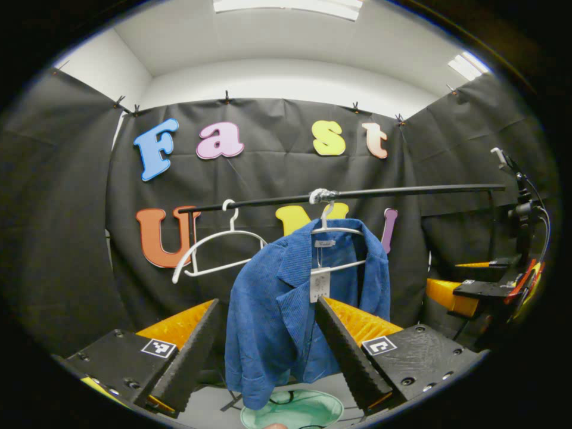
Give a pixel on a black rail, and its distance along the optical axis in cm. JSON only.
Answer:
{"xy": [365, 193], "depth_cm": 33.4}

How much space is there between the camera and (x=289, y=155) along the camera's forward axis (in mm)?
806

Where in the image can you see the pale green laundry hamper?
(300, 411)

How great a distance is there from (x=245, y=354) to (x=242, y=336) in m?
0.050

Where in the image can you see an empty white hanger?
(216,250)

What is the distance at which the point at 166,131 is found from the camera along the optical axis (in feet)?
2.300

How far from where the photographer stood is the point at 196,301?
65.1cm

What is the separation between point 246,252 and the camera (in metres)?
0.716

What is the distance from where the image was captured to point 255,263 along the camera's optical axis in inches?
12.07

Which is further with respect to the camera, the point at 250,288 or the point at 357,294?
the point at 357,294

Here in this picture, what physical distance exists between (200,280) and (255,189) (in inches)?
18.73

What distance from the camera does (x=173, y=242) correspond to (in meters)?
0.663

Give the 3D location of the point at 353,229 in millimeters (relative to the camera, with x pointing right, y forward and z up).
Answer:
(141, 383, -34)

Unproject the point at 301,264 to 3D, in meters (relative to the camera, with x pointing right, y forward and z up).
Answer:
(0.027, 0.309, -0.095)

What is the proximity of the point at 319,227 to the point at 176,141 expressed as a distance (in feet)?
2.558

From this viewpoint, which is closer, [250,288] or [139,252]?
[250,288]

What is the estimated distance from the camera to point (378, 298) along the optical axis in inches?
13.75

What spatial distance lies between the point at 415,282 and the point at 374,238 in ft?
2.459

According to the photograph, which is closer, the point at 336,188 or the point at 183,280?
the point at 183,280

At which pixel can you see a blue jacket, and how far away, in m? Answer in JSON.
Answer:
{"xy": [282, 304], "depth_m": 0.285}

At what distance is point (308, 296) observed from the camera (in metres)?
0.305
